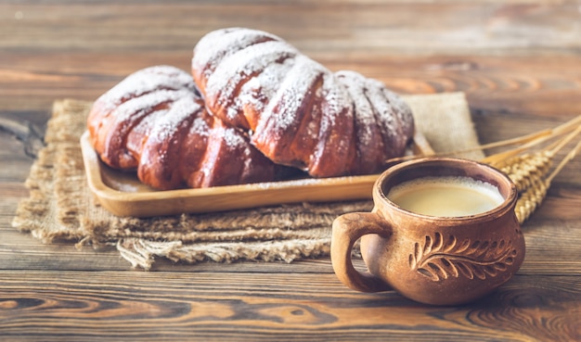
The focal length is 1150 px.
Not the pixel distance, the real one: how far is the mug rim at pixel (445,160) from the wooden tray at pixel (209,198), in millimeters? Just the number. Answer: 167
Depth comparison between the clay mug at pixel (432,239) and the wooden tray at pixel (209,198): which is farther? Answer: wooden tray
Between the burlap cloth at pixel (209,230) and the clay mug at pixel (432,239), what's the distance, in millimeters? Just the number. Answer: 184
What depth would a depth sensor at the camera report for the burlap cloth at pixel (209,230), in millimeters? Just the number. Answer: 779
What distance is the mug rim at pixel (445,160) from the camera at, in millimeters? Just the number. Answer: 718
